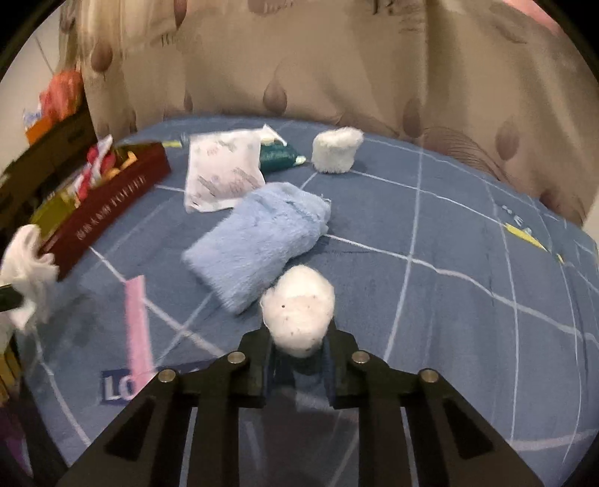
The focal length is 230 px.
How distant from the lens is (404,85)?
0.872ft

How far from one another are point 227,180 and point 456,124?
0.38m

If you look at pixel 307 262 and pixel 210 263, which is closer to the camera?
pixel 210 263

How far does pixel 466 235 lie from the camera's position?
7.53 inches

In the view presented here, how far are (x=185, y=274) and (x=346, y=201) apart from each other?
16.4cm

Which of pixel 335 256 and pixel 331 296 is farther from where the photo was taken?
pixel 335 256

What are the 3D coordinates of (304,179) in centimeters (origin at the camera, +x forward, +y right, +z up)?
(25.5, 0.7, 8.5)

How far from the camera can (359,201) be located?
8.84 inches

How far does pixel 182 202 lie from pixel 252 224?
125 millimetres

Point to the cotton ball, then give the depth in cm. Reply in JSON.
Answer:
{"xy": [297, 312], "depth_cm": 9.4}

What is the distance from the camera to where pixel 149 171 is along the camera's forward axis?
249mm

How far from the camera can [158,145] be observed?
0.25m

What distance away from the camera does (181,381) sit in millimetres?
66

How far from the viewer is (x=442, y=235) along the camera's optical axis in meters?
0.19

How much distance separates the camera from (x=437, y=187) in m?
0.25

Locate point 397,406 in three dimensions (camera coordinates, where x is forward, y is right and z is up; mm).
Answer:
(52, 29, -44)

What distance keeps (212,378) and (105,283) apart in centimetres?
16.9

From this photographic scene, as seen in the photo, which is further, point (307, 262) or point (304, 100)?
point (304, 100)

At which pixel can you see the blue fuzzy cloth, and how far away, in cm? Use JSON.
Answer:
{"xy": [258, 243], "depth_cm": 14.8}
